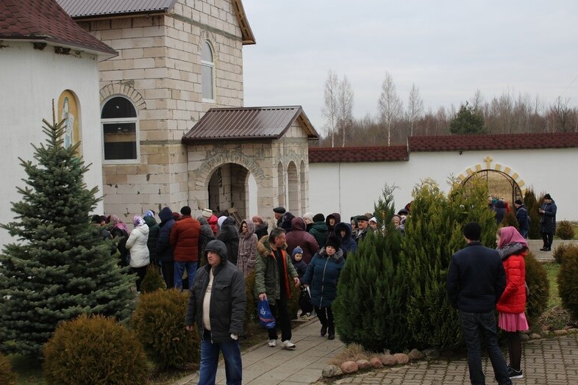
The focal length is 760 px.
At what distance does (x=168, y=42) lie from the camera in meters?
19.3

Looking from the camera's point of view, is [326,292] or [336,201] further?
[336,201]

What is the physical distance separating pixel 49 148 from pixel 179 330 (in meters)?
2.82

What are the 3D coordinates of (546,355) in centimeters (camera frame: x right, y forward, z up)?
(314, 922, -199)

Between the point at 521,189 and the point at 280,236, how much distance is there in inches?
796

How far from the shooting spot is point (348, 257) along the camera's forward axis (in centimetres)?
953

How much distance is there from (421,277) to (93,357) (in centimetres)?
386

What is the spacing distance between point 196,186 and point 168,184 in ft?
3.29

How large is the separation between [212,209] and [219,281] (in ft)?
50.5

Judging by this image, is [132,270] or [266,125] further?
[266,125]

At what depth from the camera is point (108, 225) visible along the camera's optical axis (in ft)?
32.5

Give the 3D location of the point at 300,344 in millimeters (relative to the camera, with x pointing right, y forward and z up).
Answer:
(159, 10563, -2133)

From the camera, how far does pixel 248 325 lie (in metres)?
10.9

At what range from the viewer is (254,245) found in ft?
39.8

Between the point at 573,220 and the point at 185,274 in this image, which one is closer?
the point at 185,274

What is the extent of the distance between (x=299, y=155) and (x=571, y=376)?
14153mm

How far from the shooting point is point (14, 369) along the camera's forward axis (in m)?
9.56

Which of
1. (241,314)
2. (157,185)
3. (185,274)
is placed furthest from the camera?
(157,185)

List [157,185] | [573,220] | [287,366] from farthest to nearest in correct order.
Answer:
[573,220], [157,185], [287,366]

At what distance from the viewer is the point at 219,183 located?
22.9m

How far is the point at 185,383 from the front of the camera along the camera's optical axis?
8.83m

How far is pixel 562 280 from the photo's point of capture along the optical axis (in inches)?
428

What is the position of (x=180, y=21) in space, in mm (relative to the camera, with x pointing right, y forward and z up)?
(-2851, 19854, 4494)
